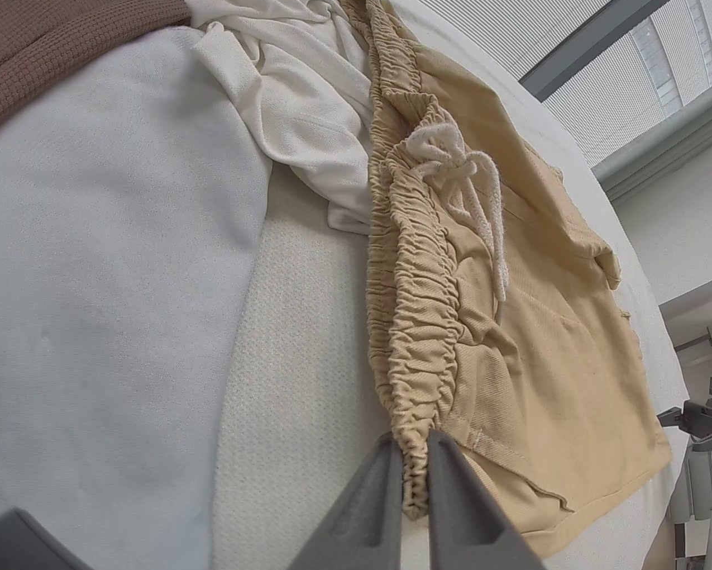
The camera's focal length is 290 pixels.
Seen from the camera, of the surface at [197, 310] and the surface at [588, 129] the further one is the surface at [588, 129].
Measured from the camera, the surface at [603, 103] sits behind the surface at [252, 476] by 863 millimetres.
The z-distance from the camera to the surface at [496, 383] is 102 millimetres.
